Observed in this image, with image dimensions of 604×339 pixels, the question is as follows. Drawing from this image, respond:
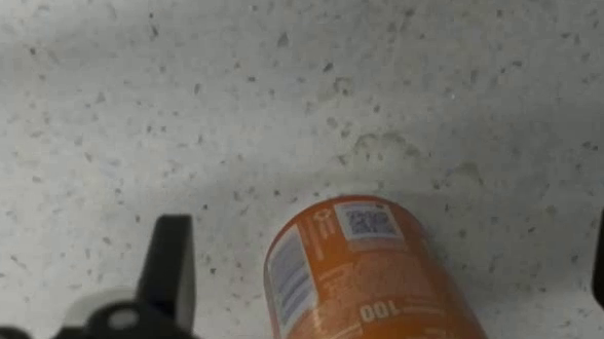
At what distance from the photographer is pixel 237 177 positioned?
227 mm

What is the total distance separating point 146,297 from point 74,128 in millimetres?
101

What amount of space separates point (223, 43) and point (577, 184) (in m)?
0.12

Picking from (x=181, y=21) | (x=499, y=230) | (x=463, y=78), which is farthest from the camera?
(x=499, y=230)

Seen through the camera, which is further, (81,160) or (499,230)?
(499,230)

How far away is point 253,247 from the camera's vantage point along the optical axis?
0.783 feet

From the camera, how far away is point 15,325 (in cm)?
23.7

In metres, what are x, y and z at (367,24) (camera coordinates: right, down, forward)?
(0.018, -0.041, 0.212)

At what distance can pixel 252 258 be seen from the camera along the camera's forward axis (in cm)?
24.1

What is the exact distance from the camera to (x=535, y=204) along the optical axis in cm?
25.0

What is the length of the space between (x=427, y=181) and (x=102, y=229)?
10.2cm

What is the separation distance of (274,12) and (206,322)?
10.6 centimetres

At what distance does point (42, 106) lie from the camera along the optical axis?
20.6cm

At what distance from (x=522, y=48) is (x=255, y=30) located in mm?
79

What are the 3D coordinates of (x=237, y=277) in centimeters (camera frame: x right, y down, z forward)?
(-2.1, 3.5, 24.3)

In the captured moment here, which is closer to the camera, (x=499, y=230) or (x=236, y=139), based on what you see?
(x=236, y=139)

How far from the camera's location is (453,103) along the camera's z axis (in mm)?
228

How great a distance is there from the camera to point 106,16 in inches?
7.81

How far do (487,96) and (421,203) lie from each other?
0.130ft

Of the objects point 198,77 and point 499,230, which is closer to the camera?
point 198,77

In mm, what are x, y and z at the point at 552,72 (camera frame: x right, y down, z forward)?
(74, -29, 229)

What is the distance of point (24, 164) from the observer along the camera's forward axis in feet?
0.70

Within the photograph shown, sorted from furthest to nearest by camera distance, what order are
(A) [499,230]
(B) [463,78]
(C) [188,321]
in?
(A) [499,230]
(B) [463,78]
(C) [188,321]
